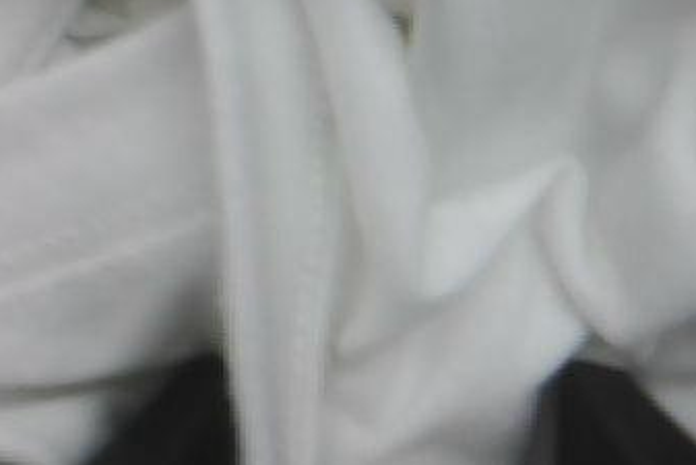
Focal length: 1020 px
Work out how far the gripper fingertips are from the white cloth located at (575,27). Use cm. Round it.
about 5 cm
